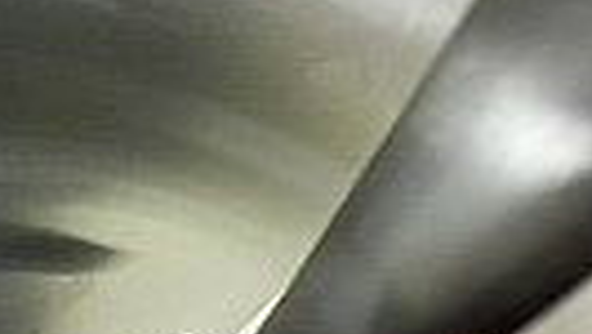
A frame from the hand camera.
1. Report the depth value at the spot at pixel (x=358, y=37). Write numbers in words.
Seventeen centimetres
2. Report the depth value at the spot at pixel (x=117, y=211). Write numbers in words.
Fourteen centimetres
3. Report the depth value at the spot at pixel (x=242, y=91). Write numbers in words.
Fourteen centimetres
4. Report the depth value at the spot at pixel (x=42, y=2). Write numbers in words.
Eight centimetres
